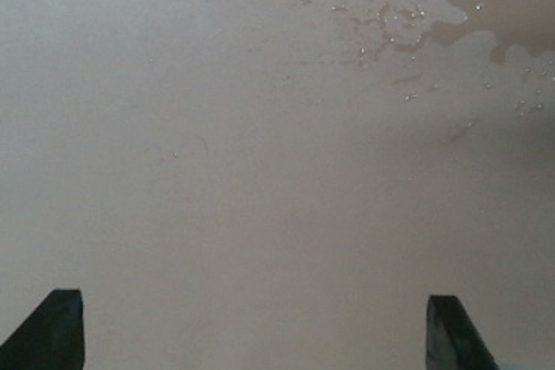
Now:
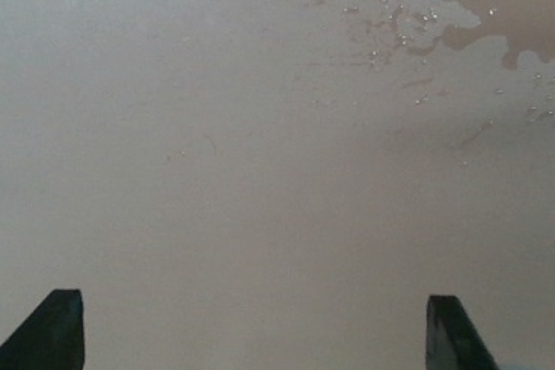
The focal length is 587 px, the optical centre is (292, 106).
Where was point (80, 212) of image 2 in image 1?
[75, 215]
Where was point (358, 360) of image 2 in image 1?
[355, 358]
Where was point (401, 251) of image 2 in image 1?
[395, 248]
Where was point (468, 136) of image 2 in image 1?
[458, 132]
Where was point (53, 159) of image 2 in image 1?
[47, 163]
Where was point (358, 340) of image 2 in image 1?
[354, 338]
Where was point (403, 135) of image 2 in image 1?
[394, 131]
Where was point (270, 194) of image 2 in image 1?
[263, 193]
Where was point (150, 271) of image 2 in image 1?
[145, 272]
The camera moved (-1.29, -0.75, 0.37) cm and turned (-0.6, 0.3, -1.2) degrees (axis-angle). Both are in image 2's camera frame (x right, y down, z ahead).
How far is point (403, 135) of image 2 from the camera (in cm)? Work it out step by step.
Same point in image 1: (394, 131)
Lens distortion: small
With the camera's turn undone = (394, 131) rotated by (0.6, -0.3, 1.2) degrees = (390, 127)
Disparity in x = 390 - 403 = -13 px
Pixels from centre = 390 - 292 = 98 px
Depth = (focal length * move right - pixels from centre * move ahead) / disparity = (587 * (-1.29) - 98 * 0.37) / (-13) = (-757.23 - 36.26) / (-13) = -793.49 / (-13) = 61.0 cm
